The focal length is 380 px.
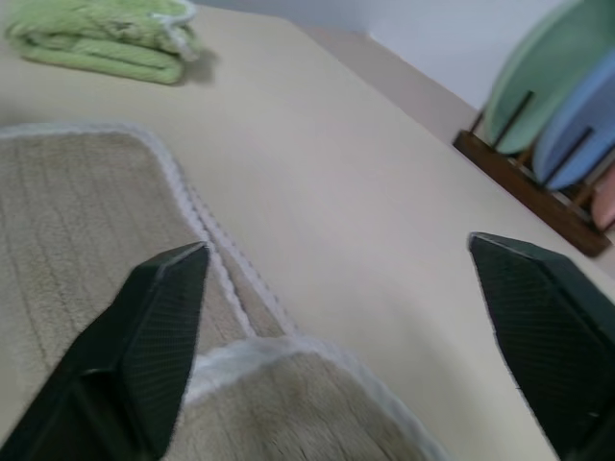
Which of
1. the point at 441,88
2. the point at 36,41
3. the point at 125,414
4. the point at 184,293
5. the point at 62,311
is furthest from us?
the point at 441,88

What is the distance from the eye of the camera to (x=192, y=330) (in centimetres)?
8.9

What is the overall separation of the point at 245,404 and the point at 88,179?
16.5 cm

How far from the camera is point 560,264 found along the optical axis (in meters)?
0.073

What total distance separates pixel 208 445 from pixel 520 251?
0.122 m

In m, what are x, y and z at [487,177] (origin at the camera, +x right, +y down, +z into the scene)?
(0.212, -0.061, 0.432)

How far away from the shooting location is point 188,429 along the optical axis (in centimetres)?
13.8

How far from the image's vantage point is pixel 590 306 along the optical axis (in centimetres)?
6.3

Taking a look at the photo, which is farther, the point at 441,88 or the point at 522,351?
the point at 441,88

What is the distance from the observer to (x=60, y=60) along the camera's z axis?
32.3 centimetres

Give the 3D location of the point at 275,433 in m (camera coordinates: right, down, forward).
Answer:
(-0.010, 0.077, 0.143)

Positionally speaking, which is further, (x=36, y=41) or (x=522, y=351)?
(x=36, y=41)

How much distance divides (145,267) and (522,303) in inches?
3.07

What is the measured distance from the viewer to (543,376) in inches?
2.81

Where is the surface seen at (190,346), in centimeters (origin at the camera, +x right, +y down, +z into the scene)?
(-2.6, 2.7, 8.7)

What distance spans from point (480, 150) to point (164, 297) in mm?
446

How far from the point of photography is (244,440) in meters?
0.139

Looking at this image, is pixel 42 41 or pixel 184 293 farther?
pixel 42 41

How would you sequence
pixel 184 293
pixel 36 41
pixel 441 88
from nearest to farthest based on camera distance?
pixel 184 293 < pixel 36 41 < pixel 441 88

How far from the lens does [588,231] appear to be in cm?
35.9

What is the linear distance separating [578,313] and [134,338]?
0.074 m

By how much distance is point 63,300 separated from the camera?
165 millimetres

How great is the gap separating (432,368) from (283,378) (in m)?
0.085
